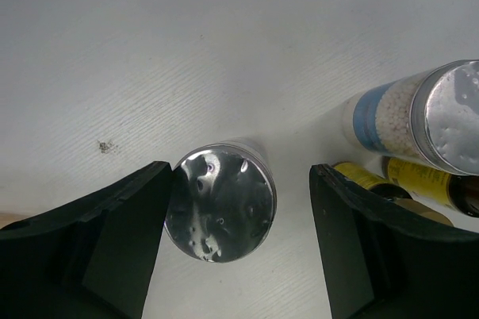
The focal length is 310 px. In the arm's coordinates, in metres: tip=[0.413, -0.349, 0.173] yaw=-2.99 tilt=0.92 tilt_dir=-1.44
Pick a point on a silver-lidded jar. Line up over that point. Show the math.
Silver-lidded jar: at (223, 201)
Going straight down, the gripper lands at: (239, 168)
Offset right in the image: about -0.007 m
Offset up in the image: about -0.014 m
Image right, in the arm's axes = (cos(yaw), sin(yaw)) = (cos(-2.99), sin(-2.99)) = (-0.989, -0.151)
Image up, in the arm's axes = (-sin(yaw), cos(yaw)) = (0.151, -0.989)
Move = offset right * image right + offset up * image up = -0.007 * (-0.989, -0.151) + (-0.014) * (0.151, -0.989) = (0.005, 0.015) m
Goal = tip + move = (0.413, -0.349) + (0.005, 0.015) = (0.418, -0.334) m
Distance to move = sqrt(0.005^2 + 0.015^2) = 0.016 m
Lined up before the move (within 0.02 m)? 0.016 < 0.02, so yes
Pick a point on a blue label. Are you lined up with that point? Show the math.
Blue label: at (363, 117)
Going straight down, the gripper lands at: (239, 168)
Offset right in the image: about 0.089 m
Offset up in the image: about 0.033 m
Image right, in the arm's axes = (cos(yaw), sin(yaw)) = (cos(-2.99), sin(-2.99)) = (-0.989, -0.151)
Image up, in the arm's axes = (-sin(yaw), cos(yaw)) = (0.151, -0.989)
Move = offset right * image right + offset up * image up = 0.089 * (-0.989, -0.151) + 0.033 * (0.151, -0.989) = (-0.083, -0.046) m
Goal = tip + move = (0.413, -0.349) + (-0.083, -0.046) = (0.330, -0.395) m
Distance to move = sqrt((-0.083)^2 + (-0.046)^2) = 0.095 m
Lined up (within 0.02 m)? 0.095 >= 0.02, so no
